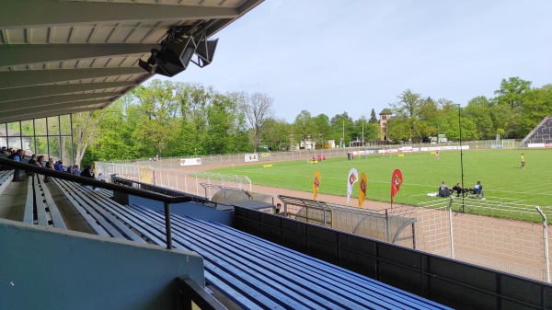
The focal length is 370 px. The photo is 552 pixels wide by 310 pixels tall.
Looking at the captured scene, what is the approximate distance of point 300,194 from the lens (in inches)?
1092

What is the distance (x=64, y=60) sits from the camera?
11992mm

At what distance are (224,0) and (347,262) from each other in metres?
7.48

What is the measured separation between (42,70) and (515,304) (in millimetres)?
16930

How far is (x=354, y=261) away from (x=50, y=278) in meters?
6.60

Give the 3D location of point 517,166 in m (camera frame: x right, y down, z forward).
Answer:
(26.46, 1.21, 40.69)

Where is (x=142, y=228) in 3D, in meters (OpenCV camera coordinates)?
(-2.48, 1.36, 6.89)

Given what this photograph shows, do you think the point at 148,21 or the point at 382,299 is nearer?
the point at 382,299

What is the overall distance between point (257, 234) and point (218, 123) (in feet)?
229

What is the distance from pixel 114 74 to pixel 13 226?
50.1 ft

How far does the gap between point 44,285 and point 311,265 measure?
18.1 feet

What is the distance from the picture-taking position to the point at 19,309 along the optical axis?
98.4 inches

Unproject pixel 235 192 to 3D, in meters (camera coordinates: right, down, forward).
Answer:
(-1.80, 1.69, 16.66)

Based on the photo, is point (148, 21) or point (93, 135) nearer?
point (148, 21)

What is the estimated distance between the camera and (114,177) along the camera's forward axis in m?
16.6

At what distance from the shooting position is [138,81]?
2039 centimetres

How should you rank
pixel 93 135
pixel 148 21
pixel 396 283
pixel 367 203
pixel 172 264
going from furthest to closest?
pixel 93 135 → pixel 367 203 → pixel 148 21 → pixel 396 283 → pixel 172 264

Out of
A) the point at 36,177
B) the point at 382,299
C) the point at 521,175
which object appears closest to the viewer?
the point at 382,299

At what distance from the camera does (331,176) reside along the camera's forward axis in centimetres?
3966

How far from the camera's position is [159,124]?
229 ft

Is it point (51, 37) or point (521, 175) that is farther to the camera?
point (521, 175)

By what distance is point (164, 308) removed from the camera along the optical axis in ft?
9.81

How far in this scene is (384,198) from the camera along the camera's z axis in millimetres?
24141
